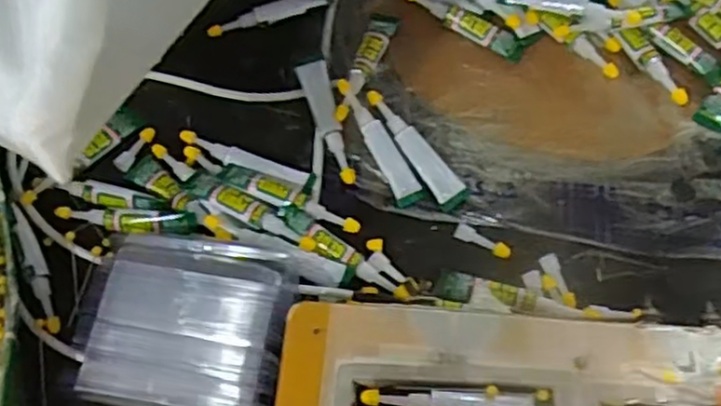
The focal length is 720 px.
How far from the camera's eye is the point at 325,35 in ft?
1.548

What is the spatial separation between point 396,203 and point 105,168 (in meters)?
0.176

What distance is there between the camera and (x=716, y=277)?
0.390m

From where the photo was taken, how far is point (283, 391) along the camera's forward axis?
33.3 centimetres

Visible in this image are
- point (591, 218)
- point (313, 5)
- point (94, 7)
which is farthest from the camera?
point (313, 5)

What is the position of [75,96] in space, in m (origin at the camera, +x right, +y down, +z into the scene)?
(-0.097, -0.036, 0.243)

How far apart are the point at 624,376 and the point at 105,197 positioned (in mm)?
292

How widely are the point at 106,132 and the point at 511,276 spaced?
25.6cm

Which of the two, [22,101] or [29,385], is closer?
[22,101]

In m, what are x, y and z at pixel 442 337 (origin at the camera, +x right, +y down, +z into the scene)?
(0.039, 0.064, 0.340)

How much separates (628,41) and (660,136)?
63mm

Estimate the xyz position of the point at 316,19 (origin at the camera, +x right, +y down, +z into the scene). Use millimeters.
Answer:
(-30, -123, 480)

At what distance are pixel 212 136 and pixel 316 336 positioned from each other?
152 millimetres

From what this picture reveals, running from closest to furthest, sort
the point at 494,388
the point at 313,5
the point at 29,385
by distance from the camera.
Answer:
the point at 494,388 < the point at 29,385 < the point at 313,5

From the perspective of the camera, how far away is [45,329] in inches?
15.04

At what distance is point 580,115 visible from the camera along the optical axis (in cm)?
43.4

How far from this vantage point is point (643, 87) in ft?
1.436

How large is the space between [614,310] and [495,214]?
3.26 inches

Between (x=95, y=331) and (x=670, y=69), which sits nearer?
(x=95, y=331)

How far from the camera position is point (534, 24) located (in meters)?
0.448

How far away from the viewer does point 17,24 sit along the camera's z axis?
0.792 ft

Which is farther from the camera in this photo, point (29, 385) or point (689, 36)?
point (689, 36)

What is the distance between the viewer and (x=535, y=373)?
33.3cm
